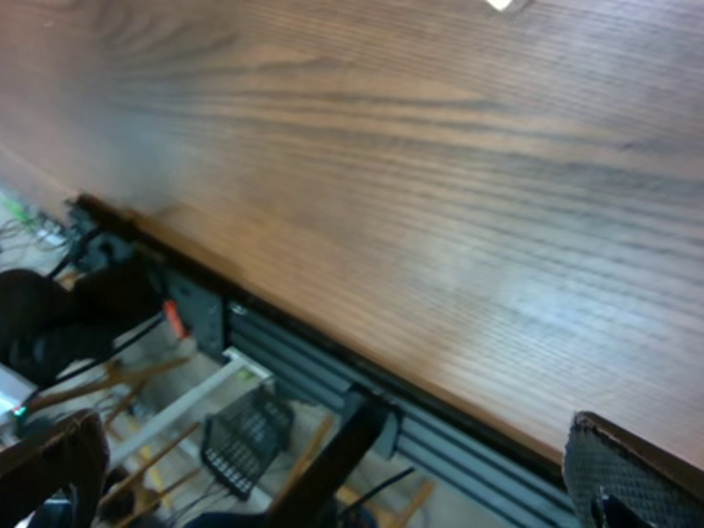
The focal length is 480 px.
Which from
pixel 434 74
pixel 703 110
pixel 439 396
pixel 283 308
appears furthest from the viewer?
pixel 283 308

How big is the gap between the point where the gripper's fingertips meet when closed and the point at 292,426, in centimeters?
147.6

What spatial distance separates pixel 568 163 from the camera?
0.233m

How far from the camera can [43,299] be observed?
349mm

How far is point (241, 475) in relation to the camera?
1470 mm

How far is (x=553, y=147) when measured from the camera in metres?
0.233

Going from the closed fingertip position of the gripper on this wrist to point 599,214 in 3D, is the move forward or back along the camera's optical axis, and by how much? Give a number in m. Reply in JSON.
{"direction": "forward", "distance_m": 0.140}

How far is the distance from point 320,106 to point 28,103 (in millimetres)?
400

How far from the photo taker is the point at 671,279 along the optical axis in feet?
0.752

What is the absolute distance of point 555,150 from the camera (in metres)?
0.233

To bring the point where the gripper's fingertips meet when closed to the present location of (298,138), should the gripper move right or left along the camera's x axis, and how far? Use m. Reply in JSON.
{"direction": "left", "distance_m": 0.032}

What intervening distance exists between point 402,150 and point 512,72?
0.073 m

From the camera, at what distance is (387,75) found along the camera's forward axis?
264 mm

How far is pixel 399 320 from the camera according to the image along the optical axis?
0.335 meters

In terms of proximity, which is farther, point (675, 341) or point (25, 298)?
point (25, 298)

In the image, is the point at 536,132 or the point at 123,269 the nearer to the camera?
the point at 536,132

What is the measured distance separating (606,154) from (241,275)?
0.294m

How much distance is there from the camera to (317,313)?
380 millimetres

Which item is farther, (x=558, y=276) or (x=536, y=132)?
(x=558, y=276)

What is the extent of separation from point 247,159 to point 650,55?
0.253 m

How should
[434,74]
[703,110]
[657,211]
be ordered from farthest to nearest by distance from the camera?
[434,74], [657,211], [703,110]

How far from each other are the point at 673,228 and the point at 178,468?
2076 mm

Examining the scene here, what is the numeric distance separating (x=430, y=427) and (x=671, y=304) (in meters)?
0.170

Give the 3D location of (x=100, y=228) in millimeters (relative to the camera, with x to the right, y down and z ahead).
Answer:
(-254, -36, 469)

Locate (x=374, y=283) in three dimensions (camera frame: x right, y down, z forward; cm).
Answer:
(1.5, 1.4, 33.3)

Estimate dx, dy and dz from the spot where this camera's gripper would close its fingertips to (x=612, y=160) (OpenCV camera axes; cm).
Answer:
(12.3, -8.2, 12.7)

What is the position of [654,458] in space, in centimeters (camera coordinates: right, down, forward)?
(4.6, 2.9, 7.4)
